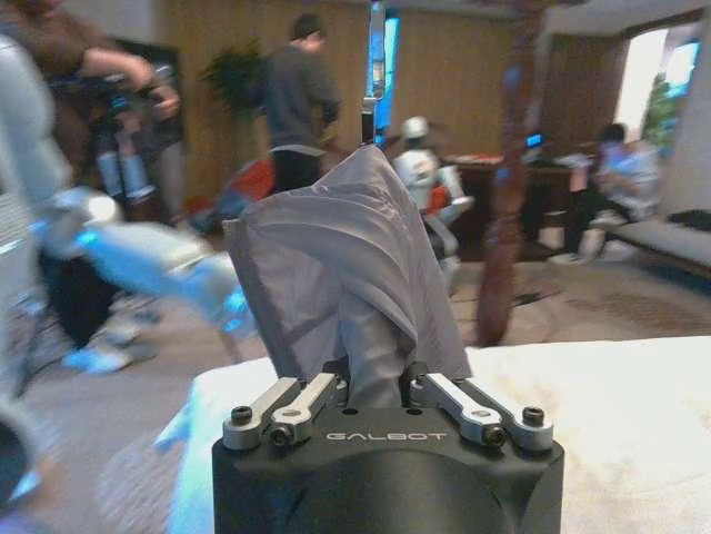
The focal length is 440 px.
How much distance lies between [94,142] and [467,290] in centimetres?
233.2

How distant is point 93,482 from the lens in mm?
1318

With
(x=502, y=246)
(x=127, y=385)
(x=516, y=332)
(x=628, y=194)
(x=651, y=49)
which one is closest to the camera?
(x=502, y=246)

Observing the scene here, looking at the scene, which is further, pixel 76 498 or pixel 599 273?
pixel 599 273

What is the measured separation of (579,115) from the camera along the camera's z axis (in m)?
4.60

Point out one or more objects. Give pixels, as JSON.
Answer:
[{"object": "cloth", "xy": [344, 256]}]

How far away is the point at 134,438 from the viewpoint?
149.7cm

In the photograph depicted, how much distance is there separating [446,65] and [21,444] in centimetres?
537.6

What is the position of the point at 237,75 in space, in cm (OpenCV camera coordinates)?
(-113.2, -196.7, 435.7)

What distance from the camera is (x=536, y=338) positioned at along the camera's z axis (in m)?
2.40

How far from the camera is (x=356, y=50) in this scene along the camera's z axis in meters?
4.76

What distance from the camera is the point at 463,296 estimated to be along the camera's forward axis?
9.475ft

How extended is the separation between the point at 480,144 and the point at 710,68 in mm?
2213

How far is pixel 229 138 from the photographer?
4.59 m

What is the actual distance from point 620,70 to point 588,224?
213.9cm

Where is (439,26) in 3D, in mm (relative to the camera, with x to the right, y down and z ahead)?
(1006, -2734, 4828)

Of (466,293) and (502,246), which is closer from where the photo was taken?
(502,246)

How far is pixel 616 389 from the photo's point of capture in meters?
0.81
